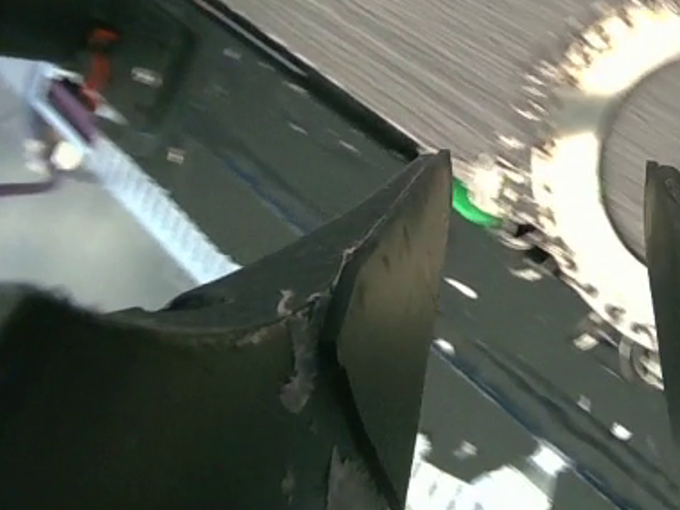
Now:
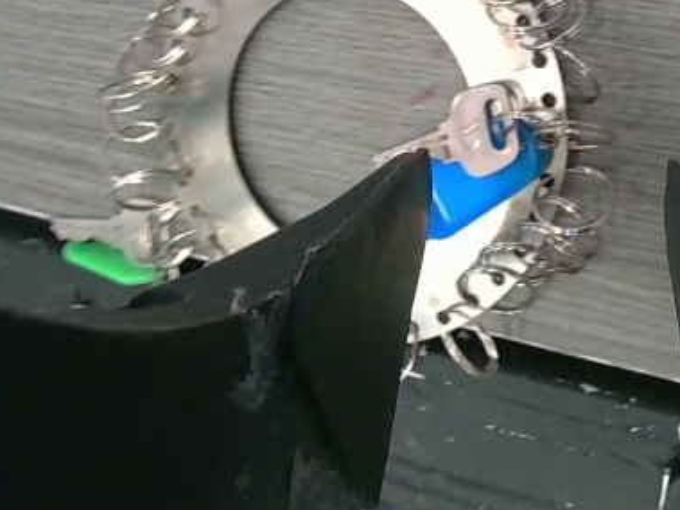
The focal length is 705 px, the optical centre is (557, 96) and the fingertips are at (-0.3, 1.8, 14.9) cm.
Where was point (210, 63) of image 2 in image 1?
[608, 80]
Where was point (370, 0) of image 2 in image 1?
out of view
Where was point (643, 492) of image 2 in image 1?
out of view
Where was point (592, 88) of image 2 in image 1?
out of view
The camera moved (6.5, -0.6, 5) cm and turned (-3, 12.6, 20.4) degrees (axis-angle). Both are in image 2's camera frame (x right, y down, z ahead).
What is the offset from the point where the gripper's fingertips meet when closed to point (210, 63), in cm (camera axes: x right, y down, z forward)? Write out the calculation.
In image 1: (608, 80)
Lens distortion: small
Corrected for the turn = (608, 80) rotated by (3, -12.6, -20.4) degrees = (440, 54)
Parallax in x = 440 − 210 = 230 px
Pixels from centre = 440 − 557 = -117 px
Depth = (focal length × move right − pixels from centre × move ahead) ÷ parallax = (705 × 6.5 − (-117) × 5) ÷ 230 = (4582.5 − (-585)) ÷ 230 = 5167.5 ÷ 230 = 22.5 cm
Right of the camera = (x − centre x) × depth ÷ focal length = (210 − 557) × 22.5 ÷ 705 = -11.1 cm
Down from the camera = (y − centre y) × depth ÷ focal length = (63 − 96) × 22.5 ÷ 705 = -1.1 cm
From the fingertips = (right, down, depth) − fingertips = (-11.1, -1.1, 22.5) − (-0.3, 1.8, 14.9) = (-10.8, -2.9, 7.6) cm
Between the fingers? no
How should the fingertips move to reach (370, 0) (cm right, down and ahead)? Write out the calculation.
In image 1: out of view, so can't triangulate
Depth ≈ 21.1 cm
Right of the camera = (x − centre x) × depth ÷ focal length = (370 − 557) × 21.1 ÷ 705 = -5.6 cm
Down from the camera = (y − centre y) × depth ÷ focal length = (0 − 96) × 21.1 ÷ 705 = -2.9 cm
From the fingertips = (right, down, depth) − fingertips = (-5.6, -2.9, 21.1) − (-0.3, 1.8, 14.9) = (-5.3, -4.7, 6.2) cm
Between the fingers? no
